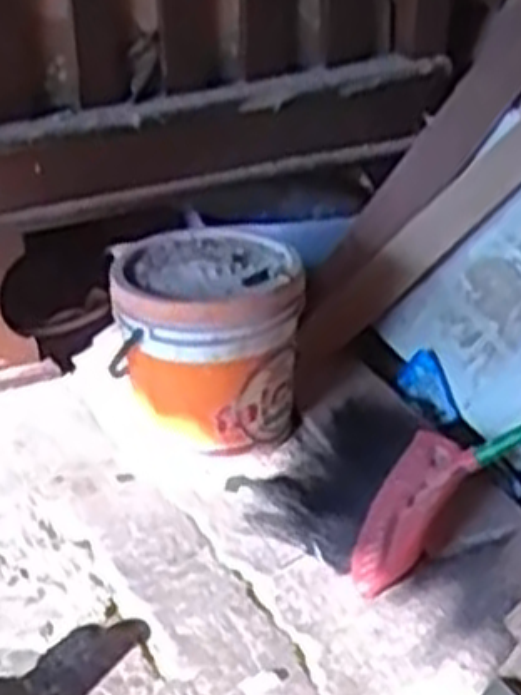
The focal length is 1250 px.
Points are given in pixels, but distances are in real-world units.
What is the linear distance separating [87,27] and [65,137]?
0.441ft

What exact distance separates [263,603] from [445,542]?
0.180 m

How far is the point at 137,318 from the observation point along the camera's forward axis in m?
1.261

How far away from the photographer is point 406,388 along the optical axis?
4.671 feet

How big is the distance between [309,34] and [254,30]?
7.2 cm

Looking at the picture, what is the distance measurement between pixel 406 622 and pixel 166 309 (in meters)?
0.385

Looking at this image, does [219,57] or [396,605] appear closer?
[396,605]

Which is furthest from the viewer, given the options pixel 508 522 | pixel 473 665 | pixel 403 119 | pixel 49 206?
pixel 403 119

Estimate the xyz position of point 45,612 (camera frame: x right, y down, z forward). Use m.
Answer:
(-0.200, 0.245, 1.131)

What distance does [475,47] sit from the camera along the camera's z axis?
1.609 metres

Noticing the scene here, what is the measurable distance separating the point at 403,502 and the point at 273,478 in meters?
0.163

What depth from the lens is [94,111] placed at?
1.414m

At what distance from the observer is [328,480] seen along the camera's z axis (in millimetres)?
1273

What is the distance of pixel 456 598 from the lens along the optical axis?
1.105 m

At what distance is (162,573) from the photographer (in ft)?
3.864

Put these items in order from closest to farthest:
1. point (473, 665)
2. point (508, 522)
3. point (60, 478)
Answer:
point (473, 665) < point (508, 522) < point (60, 478)

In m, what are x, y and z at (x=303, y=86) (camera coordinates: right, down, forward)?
(0.047, -0.298, 1.496)

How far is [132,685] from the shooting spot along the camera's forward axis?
1038mm

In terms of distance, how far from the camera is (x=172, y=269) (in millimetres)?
1323

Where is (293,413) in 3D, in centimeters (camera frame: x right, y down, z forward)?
(3.6, 7.4, 138.3)

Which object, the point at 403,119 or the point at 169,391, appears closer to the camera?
the point at 169,391

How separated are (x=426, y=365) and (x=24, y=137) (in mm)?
513

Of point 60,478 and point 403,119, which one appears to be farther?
point 403,119
